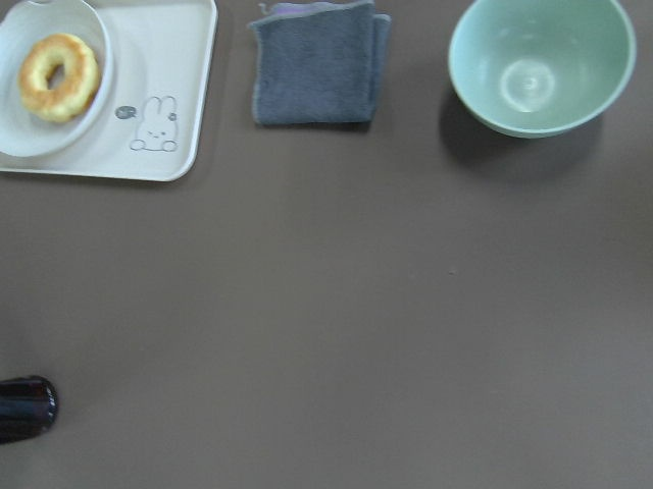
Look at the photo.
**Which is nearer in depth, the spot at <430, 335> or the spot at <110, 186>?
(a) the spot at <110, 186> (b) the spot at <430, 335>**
b

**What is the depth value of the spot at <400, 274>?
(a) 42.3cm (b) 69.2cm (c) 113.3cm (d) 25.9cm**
a

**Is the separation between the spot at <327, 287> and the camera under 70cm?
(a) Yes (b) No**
a

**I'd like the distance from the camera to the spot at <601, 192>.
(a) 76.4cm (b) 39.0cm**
b

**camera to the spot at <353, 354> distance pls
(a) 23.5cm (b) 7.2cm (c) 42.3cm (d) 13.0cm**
c

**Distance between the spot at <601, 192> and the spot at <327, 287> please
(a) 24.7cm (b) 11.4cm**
a

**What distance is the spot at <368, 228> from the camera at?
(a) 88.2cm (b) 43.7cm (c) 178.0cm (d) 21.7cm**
b

